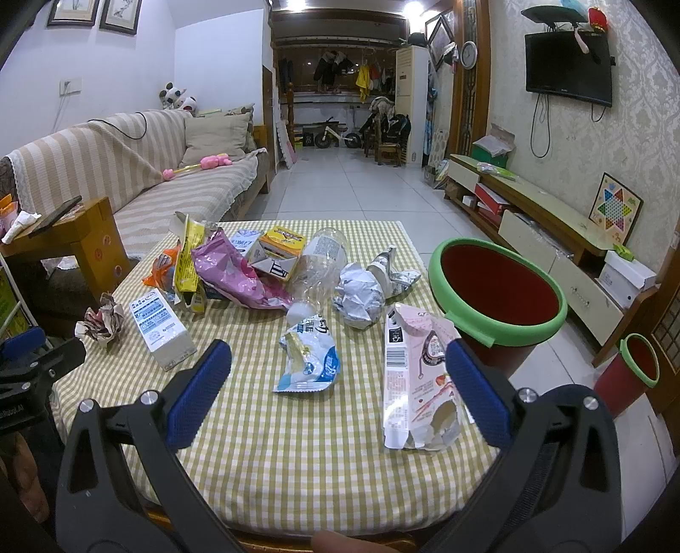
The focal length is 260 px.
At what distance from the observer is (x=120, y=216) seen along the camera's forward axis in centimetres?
80.9

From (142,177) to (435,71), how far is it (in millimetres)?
3336

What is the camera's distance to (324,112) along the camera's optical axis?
4.211 meters

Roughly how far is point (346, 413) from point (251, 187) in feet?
4.881

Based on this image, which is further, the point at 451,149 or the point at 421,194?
the point at 451,149

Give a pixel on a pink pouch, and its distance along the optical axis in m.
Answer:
[419, 383], 0.210 m

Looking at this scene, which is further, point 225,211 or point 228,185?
point 228,185

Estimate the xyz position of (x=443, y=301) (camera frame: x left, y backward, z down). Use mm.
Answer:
(-141, -329, 47)

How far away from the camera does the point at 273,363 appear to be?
26.3 centimetres

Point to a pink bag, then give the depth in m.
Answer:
[234, 277], 0.275 m

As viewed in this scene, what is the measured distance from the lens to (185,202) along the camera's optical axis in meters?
0.863

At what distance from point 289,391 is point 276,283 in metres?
0.154

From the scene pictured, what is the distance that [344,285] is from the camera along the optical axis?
1.017 ft

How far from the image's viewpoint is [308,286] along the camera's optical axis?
0.332 m

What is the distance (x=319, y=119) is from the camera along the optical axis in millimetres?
4264

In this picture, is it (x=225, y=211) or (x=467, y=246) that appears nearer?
(x=467, y=246)

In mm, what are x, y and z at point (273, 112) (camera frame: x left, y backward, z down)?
(680, -2333, -1608)

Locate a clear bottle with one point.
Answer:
(317, 266)

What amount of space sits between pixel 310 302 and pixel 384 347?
10.2 centimetres

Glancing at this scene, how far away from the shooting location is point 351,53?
3.453 metres
